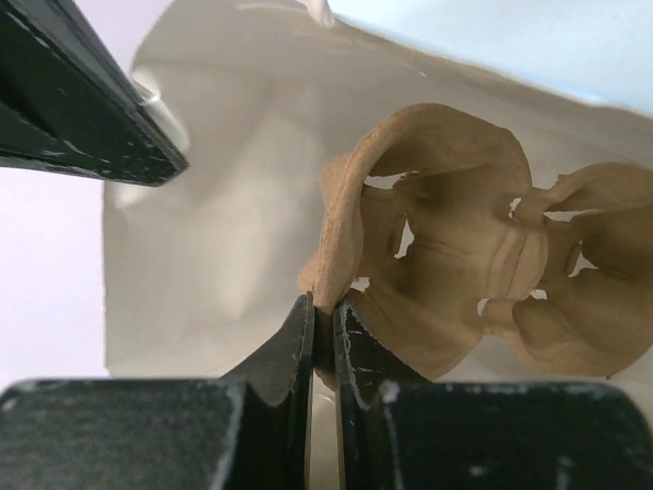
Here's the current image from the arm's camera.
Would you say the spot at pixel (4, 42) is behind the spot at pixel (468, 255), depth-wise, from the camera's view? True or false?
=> false
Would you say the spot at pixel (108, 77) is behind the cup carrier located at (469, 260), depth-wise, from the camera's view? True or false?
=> false
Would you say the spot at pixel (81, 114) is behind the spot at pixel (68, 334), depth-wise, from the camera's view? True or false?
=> false
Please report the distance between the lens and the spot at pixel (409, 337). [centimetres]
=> 16.7 centimetres
